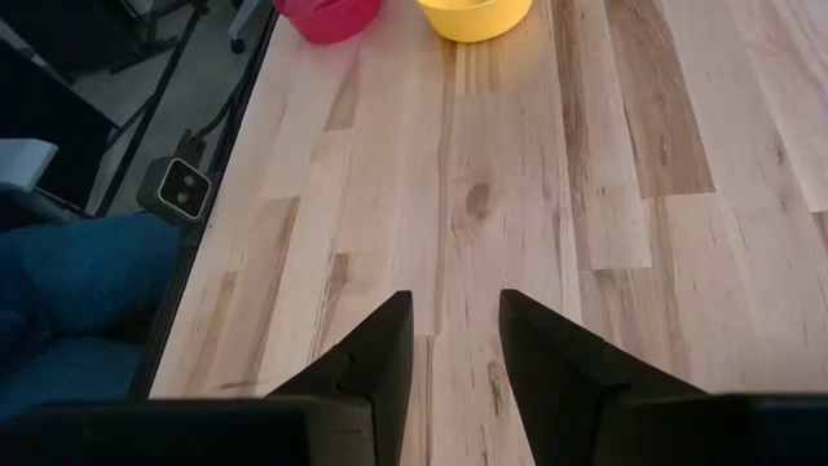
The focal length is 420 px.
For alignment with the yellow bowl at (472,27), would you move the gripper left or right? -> Right
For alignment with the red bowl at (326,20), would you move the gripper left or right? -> Left
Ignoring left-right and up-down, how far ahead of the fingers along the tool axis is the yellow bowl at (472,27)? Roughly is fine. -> 32 cm
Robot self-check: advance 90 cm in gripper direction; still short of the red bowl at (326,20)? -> Nope
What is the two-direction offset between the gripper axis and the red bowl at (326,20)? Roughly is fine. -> Left by 11 cm and up by 11 cm
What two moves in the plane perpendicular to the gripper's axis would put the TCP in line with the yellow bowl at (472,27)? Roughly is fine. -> Right by 3 cm and up by 10 cm
